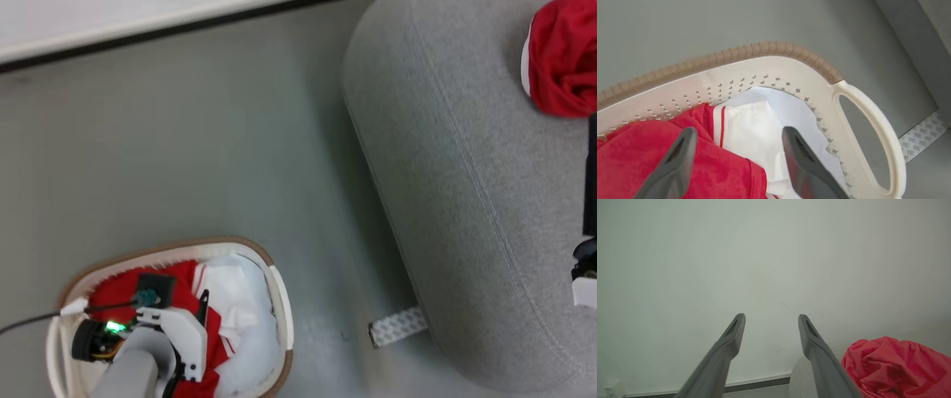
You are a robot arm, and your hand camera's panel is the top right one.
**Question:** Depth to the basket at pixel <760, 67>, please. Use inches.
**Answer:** 8.6 in.

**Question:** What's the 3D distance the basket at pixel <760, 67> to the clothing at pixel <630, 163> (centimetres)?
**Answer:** 15.3 cm.

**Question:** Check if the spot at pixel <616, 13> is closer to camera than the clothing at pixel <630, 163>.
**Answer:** No.

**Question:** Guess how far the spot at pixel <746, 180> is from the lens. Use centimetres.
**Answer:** 19.3 cm.

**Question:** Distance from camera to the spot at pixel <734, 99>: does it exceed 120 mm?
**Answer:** Yes.

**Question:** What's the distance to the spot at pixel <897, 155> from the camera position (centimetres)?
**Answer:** 17.2 cm.

